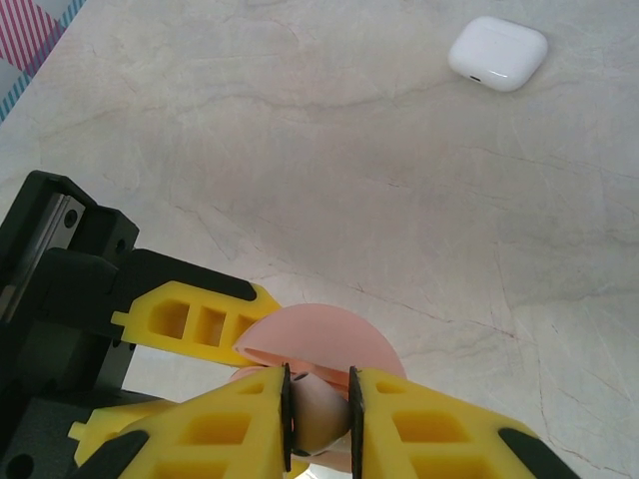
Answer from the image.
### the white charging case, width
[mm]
Something like 58 millimetres.

